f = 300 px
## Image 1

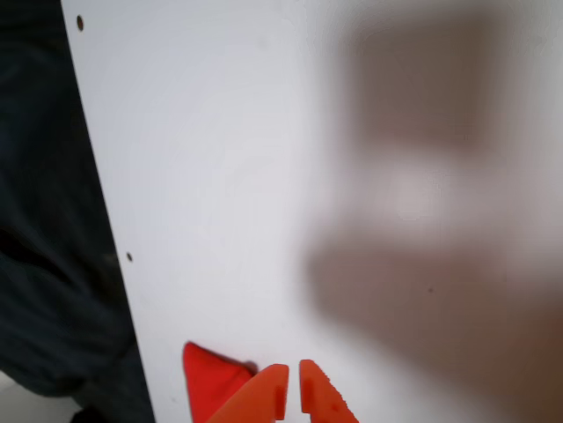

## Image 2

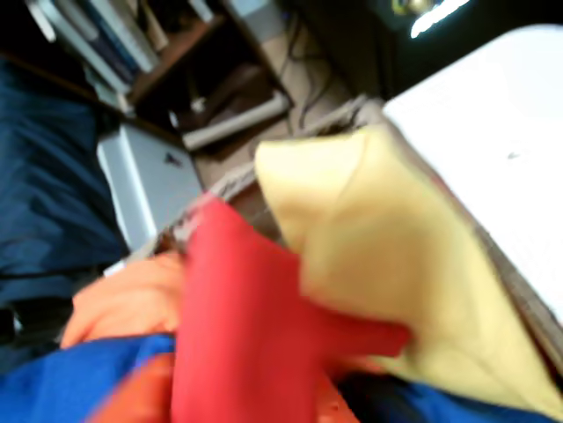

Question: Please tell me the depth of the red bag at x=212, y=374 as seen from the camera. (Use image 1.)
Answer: about 222 millimetres

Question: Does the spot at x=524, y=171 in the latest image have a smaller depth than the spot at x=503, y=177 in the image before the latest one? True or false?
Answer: false

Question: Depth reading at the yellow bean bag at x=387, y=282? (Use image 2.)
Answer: about 68 millimetres

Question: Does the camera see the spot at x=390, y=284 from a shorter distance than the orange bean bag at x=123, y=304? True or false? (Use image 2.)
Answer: true

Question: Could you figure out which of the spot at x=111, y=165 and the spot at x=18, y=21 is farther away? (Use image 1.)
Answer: the spot at x=18, y=21

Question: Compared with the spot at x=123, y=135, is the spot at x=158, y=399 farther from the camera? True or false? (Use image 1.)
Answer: true

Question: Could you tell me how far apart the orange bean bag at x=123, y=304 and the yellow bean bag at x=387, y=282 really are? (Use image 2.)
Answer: about 104 millimetres

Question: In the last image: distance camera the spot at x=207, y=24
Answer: about 473 millimetres

